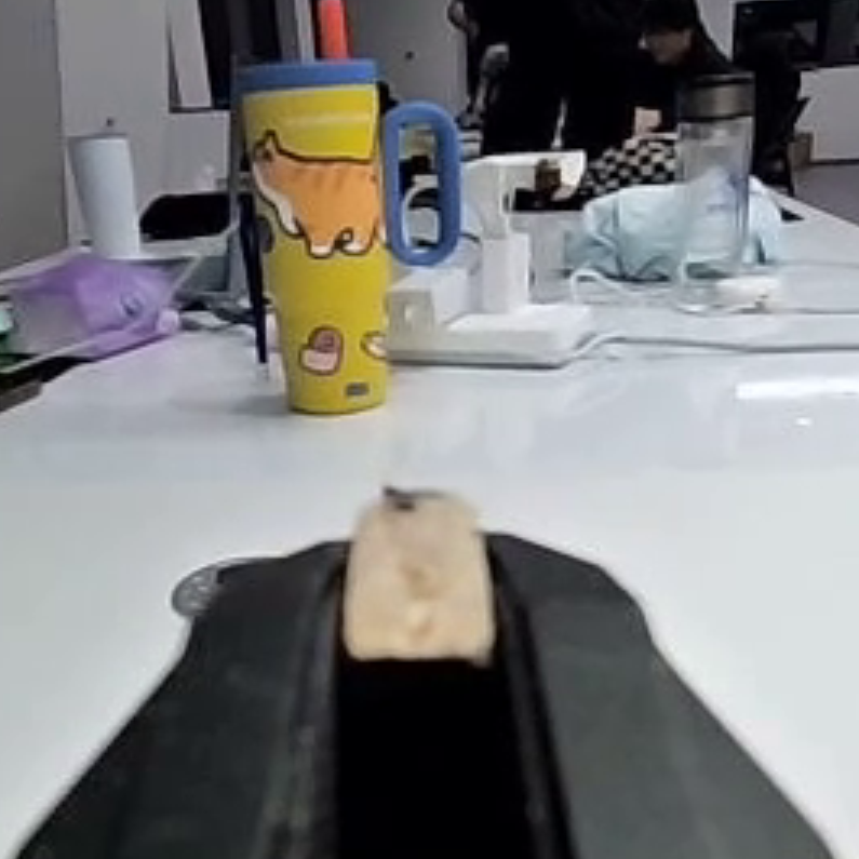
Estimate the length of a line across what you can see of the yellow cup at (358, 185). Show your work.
Real size ≈ 16.6 cm
Edges: (338, 63), (388, 360)
Size in pixels = √((388 - 338)² + (360 - 63)²) = 301 px
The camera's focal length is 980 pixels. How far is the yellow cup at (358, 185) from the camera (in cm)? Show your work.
Distance = focal length × real size / size in pixels = 980 × 16.6 / 301 = 54.0 cm
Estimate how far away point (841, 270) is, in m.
0.914
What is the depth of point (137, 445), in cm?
53.7
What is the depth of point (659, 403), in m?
0.560
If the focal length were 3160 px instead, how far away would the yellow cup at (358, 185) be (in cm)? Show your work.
Distance = focal length × real size / size in pixels = 3160 × 16.6 / 301 = 174.3 cm
